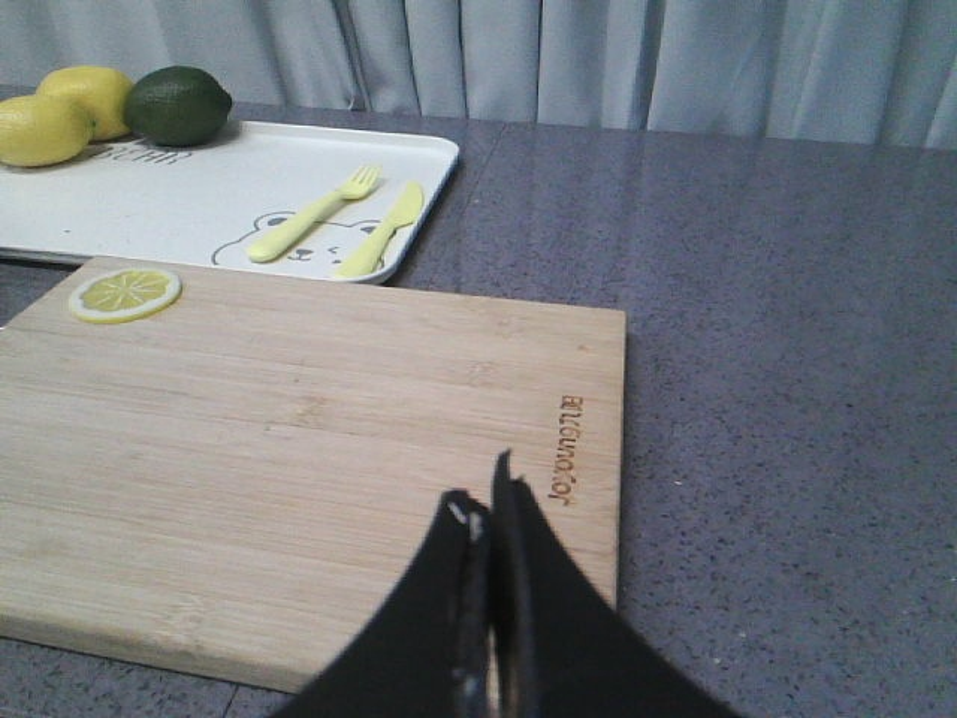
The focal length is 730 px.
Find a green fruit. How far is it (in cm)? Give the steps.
Location: (177, 105)
Edge pixels: (177, 66), (177, 145)
Size in the image = 145 - 66 = 79 px
Real size ≈ 6.5 cm
Distance = focal length × real size / size in the image = 730 × 6.5 / 79 = 60.1 cm
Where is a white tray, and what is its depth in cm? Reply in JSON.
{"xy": [135, 201], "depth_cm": 56.0}
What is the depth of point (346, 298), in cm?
42.7
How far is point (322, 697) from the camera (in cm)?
6.4
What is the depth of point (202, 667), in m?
0.250
